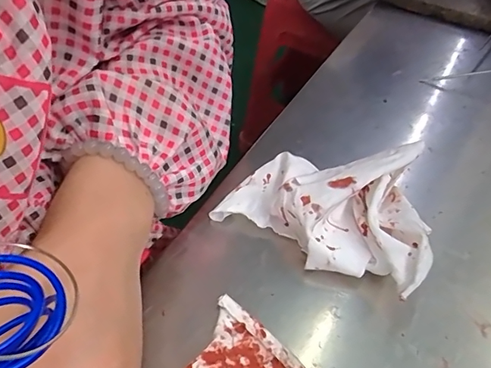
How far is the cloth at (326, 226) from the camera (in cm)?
29.7
